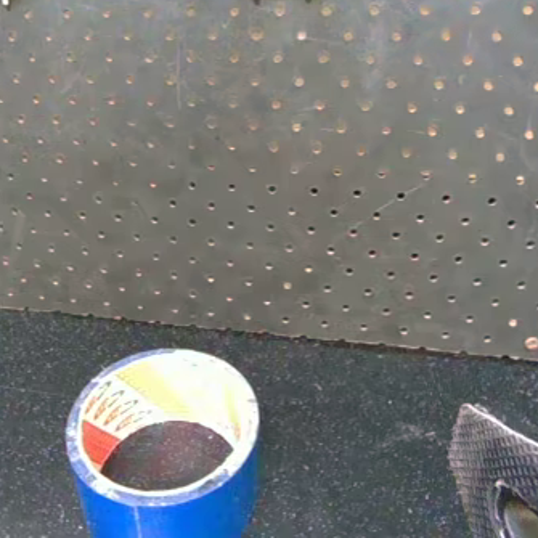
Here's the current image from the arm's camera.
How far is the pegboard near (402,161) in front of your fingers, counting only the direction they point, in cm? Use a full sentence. Along the tool axis, the pegboard near (402,161) sits beyond the tool tip by 22.6 cm.
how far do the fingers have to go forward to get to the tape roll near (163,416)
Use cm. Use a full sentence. Only counting the approach direction, the tape roll near (163,416) is forward of the fingertip plane by 14.7 cm.
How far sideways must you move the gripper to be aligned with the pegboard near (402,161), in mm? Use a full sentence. The lateral move that lines the hand up with the pegboard near (402,161) is 107 mm to the right.
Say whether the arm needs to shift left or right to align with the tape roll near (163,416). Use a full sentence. In the photo, the tape roll near (163,416) is found to the left of the gripper.
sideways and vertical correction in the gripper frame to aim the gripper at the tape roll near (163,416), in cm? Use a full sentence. To center the tape roll near (163,416) on the tool axis, the gripper moves 3.1 cm to the left and 15.1 cm down.
